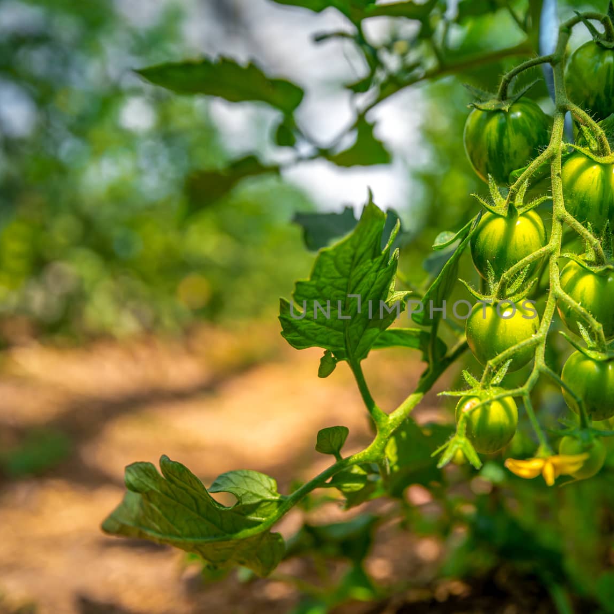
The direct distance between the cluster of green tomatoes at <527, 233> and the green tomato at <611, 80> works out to 62 millimeters.
